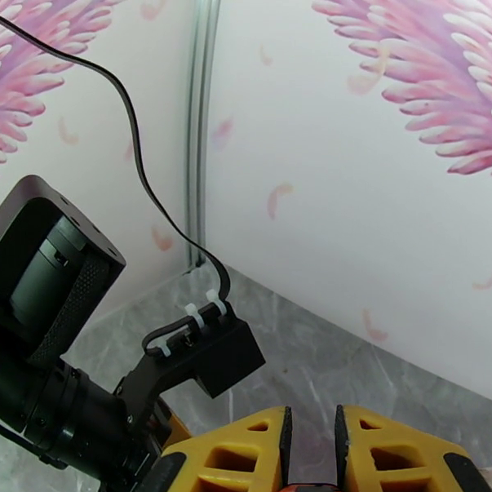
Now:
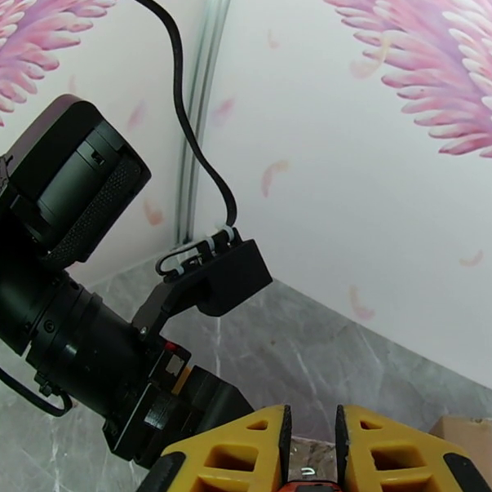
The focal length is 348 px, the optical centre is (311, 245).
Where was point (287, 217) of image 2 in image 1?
[296, 241]
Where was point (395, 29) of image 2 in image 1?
[393, 37]
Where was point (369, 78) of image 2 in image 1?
[368, 94]
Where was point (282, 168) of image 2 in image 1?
[287, 191]
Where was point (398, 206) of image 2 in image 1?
[407, 230]
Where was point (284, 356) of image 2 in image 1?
[296, 386]
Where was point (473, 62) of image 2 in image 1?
[481, 70]
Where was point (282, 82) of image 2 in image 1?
[279, 100]
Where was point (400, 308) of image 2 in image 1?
[413, 331]
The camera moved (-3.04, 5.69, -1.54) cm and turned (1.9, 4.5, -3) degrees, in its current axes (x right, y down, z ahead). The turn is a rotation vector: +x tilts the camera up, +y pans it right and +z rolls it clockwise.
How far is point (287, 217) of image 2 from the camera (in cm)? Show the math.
Match in image 1: (296, 241)
Lens distortion: small
With the camera's turn undone = (296, 241) rotated by (-1.9, -4.5, 3) degrees = (268, 251)
Shift in y = 251 - 217 = 34 px
Pixels from centre = 251 - 245 = 6 px
Depth = (focal length * move down - pixels from centre * move ahead) / shift = (348 * 5.69 - 6 * (-1.54)) / 34 = (1980.12 - (-9.24)) / 34 = 1989.36 / 34 = 58.5 cm
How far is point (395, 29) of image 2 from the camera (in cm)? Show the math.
Match in image 1: (393, 37)
Lens distortion: too large to triangulate
Depth by eye: about 40.9 cm
